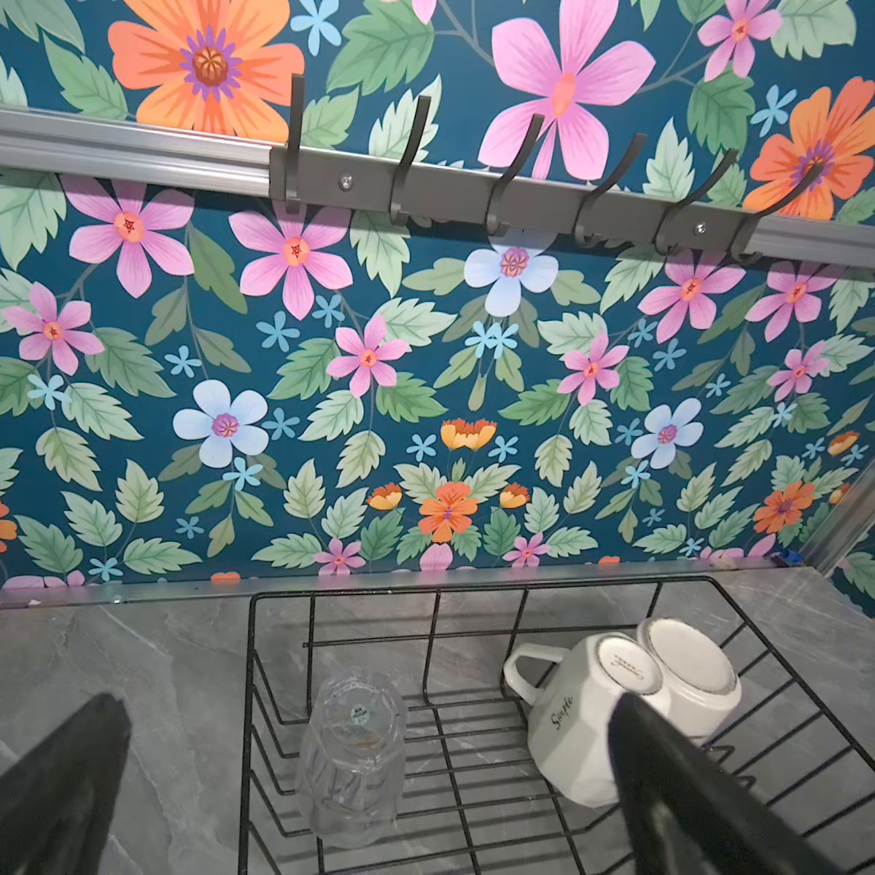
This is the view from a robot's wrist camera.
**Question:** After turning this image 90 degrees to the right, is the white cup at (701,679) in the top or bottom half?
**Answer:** bottom

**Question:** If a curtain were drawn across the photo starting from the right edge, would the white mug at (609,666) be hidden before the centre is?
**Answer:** yes

